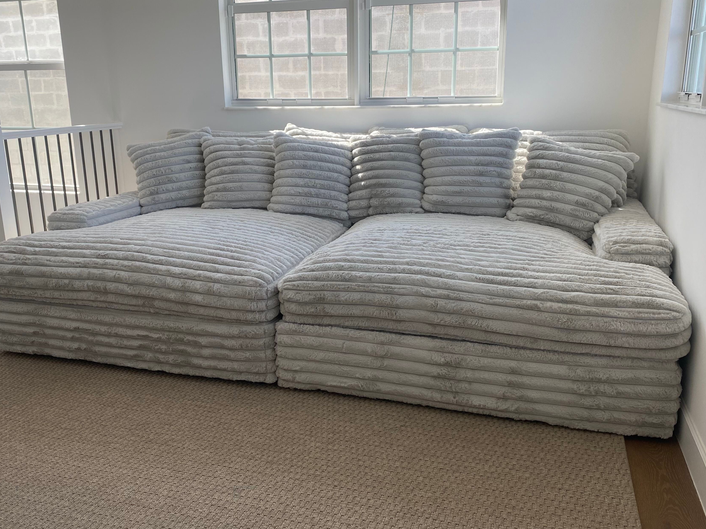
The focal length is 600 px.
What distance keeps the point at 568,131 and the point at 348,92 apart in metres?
1.30

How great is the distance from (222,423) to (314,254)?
0.72m

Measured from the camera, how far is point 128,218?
2993 mm

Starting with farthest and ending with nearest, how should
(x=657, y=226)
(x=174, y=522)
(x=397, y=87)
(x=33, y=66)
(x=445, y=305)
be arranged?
(x=33, y=66) → (x=397, y=87) → (x=657, y=226) → (x=445, y=305) → (x=174, y=522)

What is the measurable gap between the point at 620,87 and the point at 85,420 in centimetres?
291

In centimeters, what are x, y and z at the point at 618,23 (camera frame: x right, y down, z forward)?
(133, -121, 306)

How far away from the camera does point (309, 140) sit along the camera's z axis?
311cm

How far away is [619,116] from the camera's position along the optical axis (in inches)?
125

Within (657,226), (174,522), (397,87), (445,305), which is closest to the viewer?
(174,522)

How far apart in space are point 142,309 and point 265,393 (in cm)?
59

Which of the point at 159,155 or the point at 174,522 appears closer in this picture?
the point at 174,522

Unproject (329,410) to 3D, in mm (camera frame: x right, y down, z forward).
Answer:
(-81, 502, 2078)

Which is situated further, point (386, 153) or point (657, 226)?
point (386, 153)

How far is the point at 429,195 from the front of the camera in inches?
114

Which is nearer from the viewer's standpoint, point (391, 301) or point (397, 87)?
point (391, 301)

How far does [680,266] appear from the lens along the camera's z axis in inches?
81.1

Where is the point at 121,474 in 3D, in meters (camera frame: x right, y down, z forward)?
(-0.66, 0.60, 1.71)

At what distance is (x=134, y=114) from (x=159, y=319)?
223cm

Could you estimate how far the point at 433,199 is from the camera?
2.87 metres

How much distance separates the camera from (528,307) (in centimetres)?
190

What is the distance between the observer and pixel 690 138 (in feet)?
6.89

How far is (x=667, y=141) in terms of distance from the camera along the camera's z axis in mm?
2539

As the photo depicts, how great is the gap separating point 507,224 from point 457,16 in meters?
1.44
